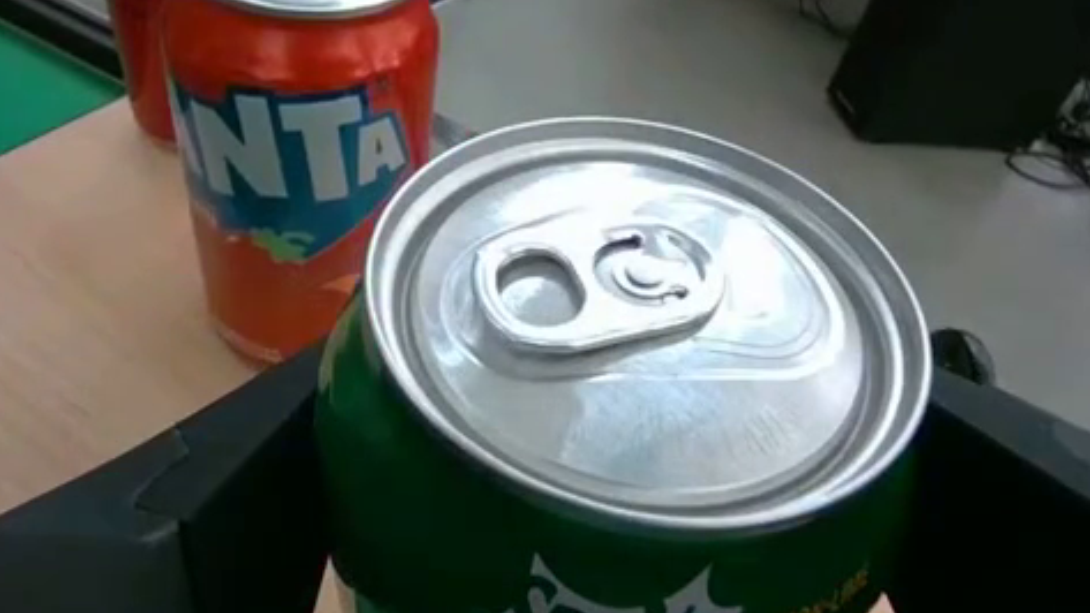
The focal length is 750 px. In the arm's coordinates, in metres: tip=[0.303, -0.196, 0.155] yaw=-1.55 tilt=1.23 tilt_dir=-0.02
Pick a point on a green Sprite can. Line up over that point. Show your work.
Green Sprite can: pixel (623, 374)
Going straight down, the gripper lands at: (607, 369)
Offset right in the picture ≈ -0.006 m (as if seen from straight overhead; perspective puts the point's pixel right of the landing spot)
Offset up in the picture ≈ -0.026 m
Picture right, in the arm's axes = (cos(yaw), sin(yaw)) = (cos(-1.55), sin(-1.55)) = (0.021, -1.000)
Picture up, in the arm's axes = (-sin(yaw), cos(yaw)) = (1.000, 0.021)
Move = offset right × picture right + offset up × picture up = -0.006 × (0.021, -1.000) + (-0.026) × (1.000, 0.021) = (-0.026, 0.005) m
New position = tip + move = (0.303, -0.196) + (-0.026, 0.005) = (0.277, -0.191) m
Distance to move = √((-0.026)² + 0.005²) = 0.026 m
Lined up before moving (within 0.02 m)? 0.026 ≥ 0.02, so no
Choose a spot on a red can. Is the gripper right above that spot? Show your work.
Red can: pixel (300, 24)
Going straight down, the gripper lands at: (607, 369)
Offset right in the picture ≈ -0.061 m
Offset up in the picture ≈ 0.076 m
Picture right, in the arm's axes = (cos(yaw), sin(yaw)) = (cos(-1.55), sin(-1.55)) = (0.021, -1.000)
Picture up, in the arm's axes = (-sin(yaw), cos(yaw)) = (1.000, 0.021)
Move = offset right × picture right + offset up × picture up = -0.061 × (0.021, -1.000) + 0.076 × (1.000, 0.021) = (0.075, 0.063) m
New position = tip + move = (0.303, -0.196) + (0.075, 0.063) = (0.378, -0.133) m
Distance to move = √(0.075² + 0.063²) = 0.098 m
Lined up (within 0.02 m)? 0.098 ≥ 0.02, so no
